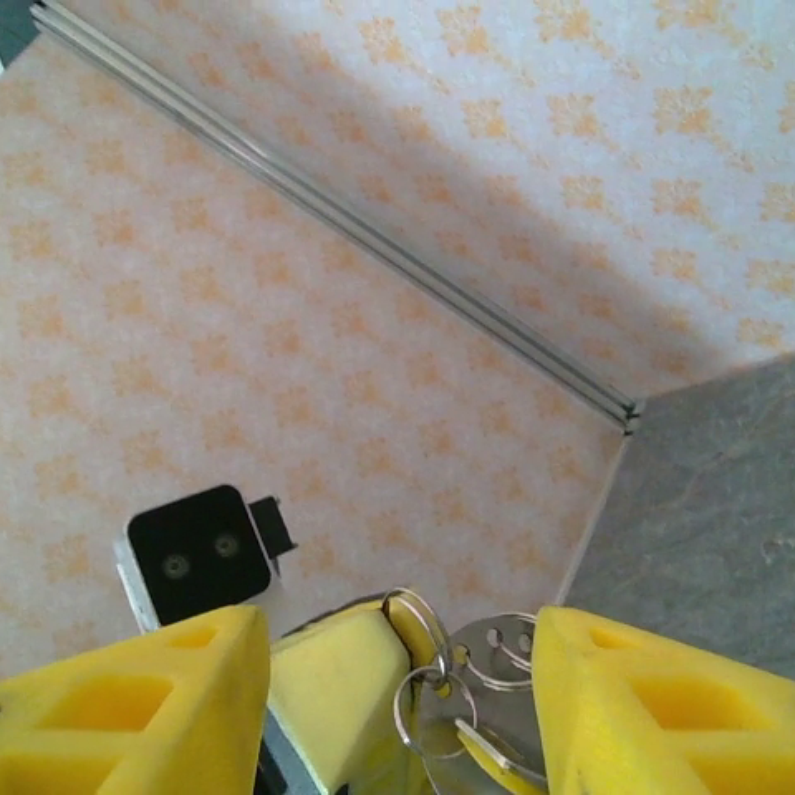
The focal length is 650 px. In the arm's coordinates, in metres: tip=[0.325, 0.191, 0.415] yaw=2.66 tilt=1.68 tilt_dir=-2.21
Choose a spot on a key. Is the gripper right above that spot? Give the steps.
Key: pixel (491, 749)
Spot straight below the gripper: right of the picture
Offset right in the picture ≈ -0.026 m
Offset up in the picture ≈ 0.027 m
Picture right, in the arm's axes = (cos(yaw), sin(yaw)) = (cos(2.66), sin(2.66)) = (-0.886, 0.463)
Picture up, in the arm's axes = (-sin(yaw), cos(yaw)) = (-0.463, -0.886)
Move = offset right × picture right + offset up × picture up = -0.026 × (-0.886, 0.463) + 0.027 × (-0.463, -0.886) = (0.011, -0.036) m
Target = tip + move = (0.325, 0.191) + (0.011, -0.036) = (0.336, 0.155) m
Length of the move = √(0.011² + (-0.036)²) = 0.038 m
Lined up (within 0.02 m)? 0.038 ≥ 0.02, so no
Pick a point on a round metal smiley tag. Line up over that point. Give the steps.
Round metal smiley tag: pixel (514, 650)
Spot straight below the gripper: right of the picture
Offset right in the picture ≈ -0.013 m
Offset up in the picture ≈ 0.042 m
Picture right, in the arm's axes = (cos(yaw), sin(yaw)) = (cos(2.66), sin(2.66)) = (-0.886, 0.463)
Picture up, in the arm's axes = (-sin(yaw), cos(yaw)) = (-0.463, -0.886)
Move = offset right × picture right + offset up × picture up = -0.013 × (-0.886, 0.463) + 0.042 × (-0.463, -0.886) = (-0.008, -0.043) m
Target = tip + move = (0.325, 0.191) + (-0.008, -0.043) = (0.317, 0.148) m
Length of the move = √((-0.008)² + (-0.043)²) = 0.044 m
Lined up already (within 0.02 m)? 0.044 ≥ 0.02, so no
